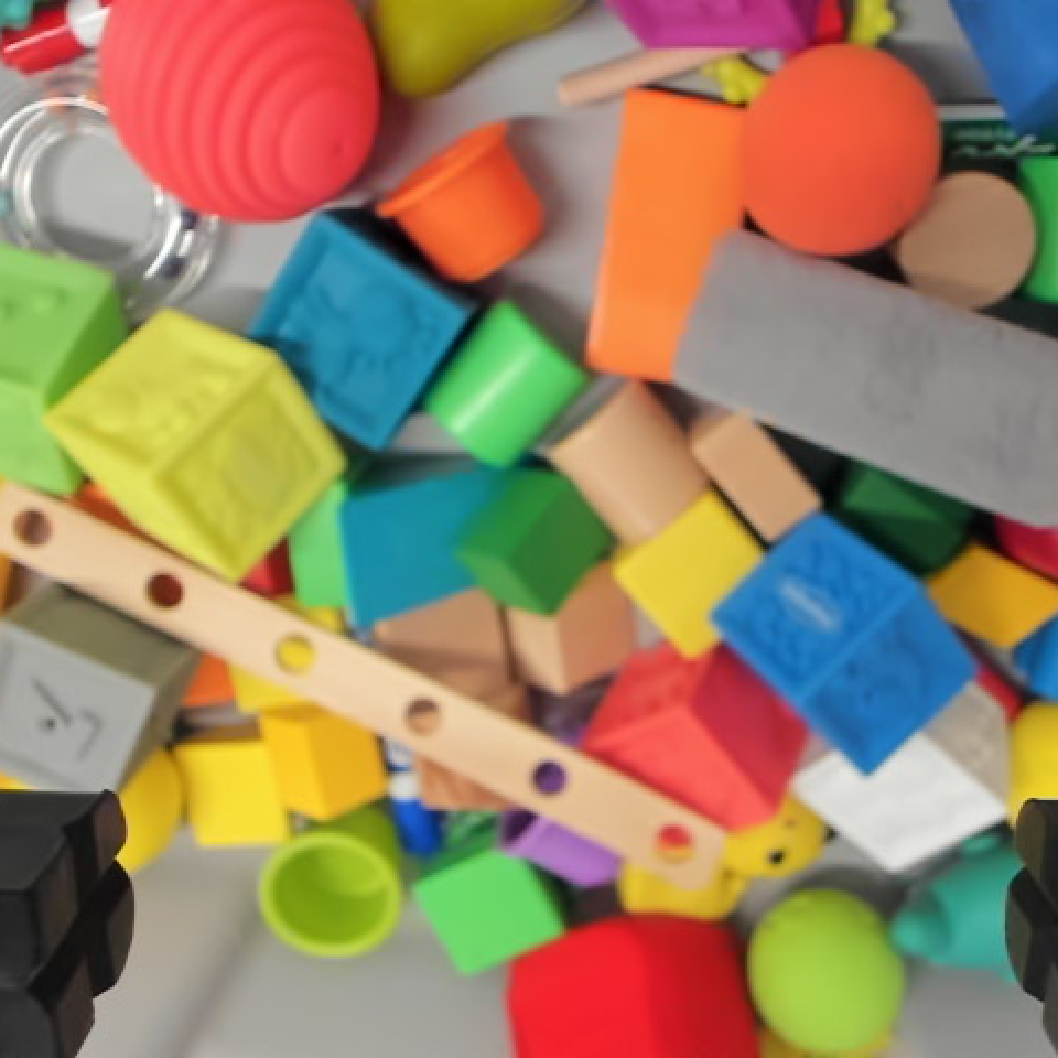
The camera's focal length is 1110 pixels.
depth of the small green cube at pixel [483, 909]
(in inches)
17.2 inches.

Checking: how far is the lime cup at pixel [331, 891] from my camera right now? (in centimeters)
46.6 centimeters.

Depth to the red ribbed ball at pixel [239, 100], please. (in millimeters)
310 millimeters.

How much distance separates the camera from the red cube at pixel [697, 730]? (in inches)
14.8 inches.

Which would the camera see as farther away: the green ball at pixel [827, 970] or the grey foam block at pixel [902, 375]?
The green ball.

